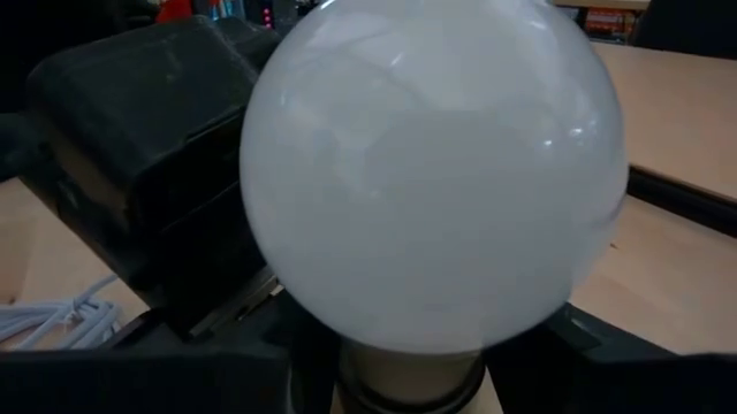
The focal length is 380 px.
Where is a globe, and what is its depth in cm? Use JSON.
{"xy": [432, 173], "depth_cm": 5.2}
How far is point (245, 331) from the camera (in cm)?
6.4
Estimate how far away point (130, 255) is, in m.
0.11
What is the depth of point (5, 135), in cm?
12.7
